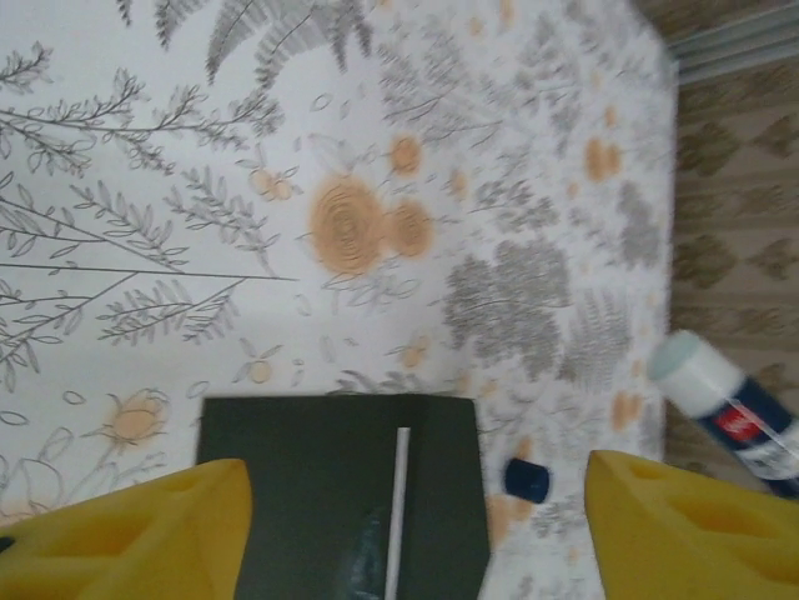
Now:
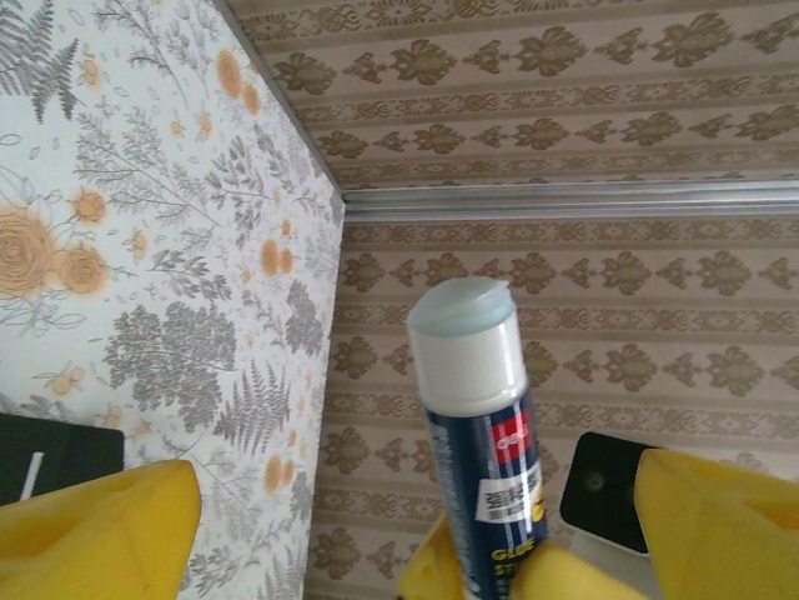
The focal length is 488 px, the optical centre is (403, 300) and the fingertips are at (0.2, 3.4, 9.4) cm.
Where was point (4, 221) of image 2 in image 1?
[333, 196]
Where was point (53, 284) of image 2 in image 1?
[386, 252]
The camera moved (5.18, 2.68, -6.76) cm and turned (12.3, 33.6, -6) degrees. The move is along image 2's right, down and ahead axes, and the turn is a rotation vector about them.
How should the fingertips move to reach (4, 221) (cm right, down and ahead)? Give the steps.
In image 1: (333, 196)
Lens distortion: small
Without the rotation = (333, 196) rotated by (-12.3, -33.6, 6) degrees = (-14, 263)
Parallax in y = 263 − 221 = 42 px
Pixels from centre = 263 − 300 = -37 px
Depth = (focal length × move down − pixels from centre × move ahead) / parallax = (488 × 2.68 − (-37) × (-6.76)) / 42 = (1307.84 − 250.12) / 42 = 1057.72 / 42 = 25.2 cm
Right of the camera ≈ -20.9 cm
Down from the camera ≈ -4.1 cm
From the fingertips = (right, down, depth) − fingertips = (-20.9, -4.1, 25.2) − (0.2, 3.4, 9.4) = (-21.1, -7.5, 15.8) cm
Would closing now pinch that exact spot? no
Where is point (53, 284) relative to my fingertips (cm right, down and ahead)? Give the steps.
In image 1: (386, 252)
Lens distortion: small
Without the rotation = (386, 252) rotated by (-12.3, -33.6, 6) degrees = (53, 342)
Parallax in y = 342 − 284 = 58 px
Pixels from centre = 342 − 300 = 42 px
Depth = (focal length × move down − pixels from centre × move ahead) / parallax = (488 × 2.68 − 42 × (-6.76)) / 58 = (1307.84 − (-283.92)) / 58 = 1591.76 / 58 = 27.4 cm
Right of the camera ≈ -20.0 cm
Down from the camera ≈ -0.9 cm
From the fingertips = (right, down, depth) − fingertips = (-20.0, -0.9, 27.4) − (0.2, 3.4, 9.4) = (-20.2, -4.3, 18.0) cm
Would closing now pinch that exact spot? no
